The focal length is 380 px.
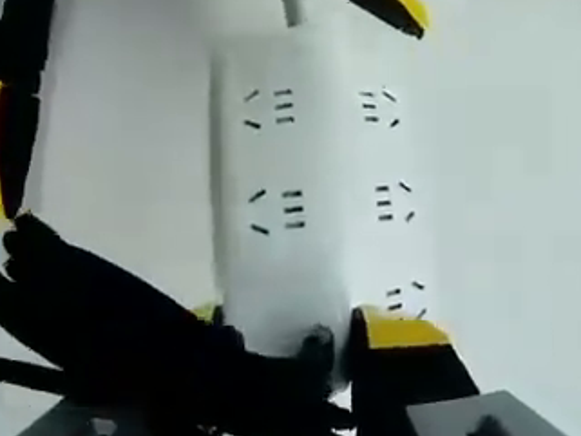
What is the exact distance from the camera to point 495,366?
0.20 meters

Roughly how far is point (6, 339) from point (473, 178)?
0.910 ft

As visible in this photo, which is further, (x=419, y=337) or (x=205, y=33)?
(x=205, y=33)

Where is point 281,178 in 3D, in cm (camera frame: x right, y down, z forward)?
(-0.4, -1.7, 16.5)

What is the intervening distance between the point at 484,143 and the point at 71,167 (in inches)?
9.38

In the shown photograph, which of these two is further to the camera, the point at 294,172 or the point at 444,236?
the point at 444,236

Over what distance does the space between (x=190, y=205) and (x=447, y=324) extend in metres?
0.15

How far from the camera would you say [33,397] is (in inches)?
5.98

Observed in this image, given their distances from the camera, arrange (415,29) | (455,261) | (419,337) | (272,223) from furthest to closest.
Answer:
(455,261)
(272,223)
(415,29)
(419,337)

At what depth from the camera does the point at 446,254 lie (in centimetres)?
20.2

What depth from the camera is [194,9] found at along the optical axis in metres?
0.20

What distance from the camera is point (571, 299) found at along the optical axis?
0.697 ft

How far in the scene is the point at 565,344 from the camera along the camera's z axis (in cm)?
20.8

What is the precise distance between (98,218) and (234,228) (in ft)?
0.23

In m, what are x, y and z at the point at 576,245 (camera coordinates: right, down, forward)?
(0.203, 0.030, 0.219)

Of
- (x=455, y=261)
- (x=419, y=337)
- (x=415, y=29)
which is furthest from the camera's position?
(x=455, y=261)

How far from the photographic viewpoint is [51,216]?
0.17m

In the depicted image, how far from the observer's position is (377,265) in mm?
168

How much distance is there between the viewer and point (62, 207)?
16.9cm

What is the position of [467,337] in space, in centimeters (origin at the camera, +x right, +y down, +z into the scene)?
(10.1, 7.3, 19.7)

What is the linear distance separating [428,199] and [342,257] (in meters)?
0.07

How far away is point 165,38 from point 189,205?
0.10 m
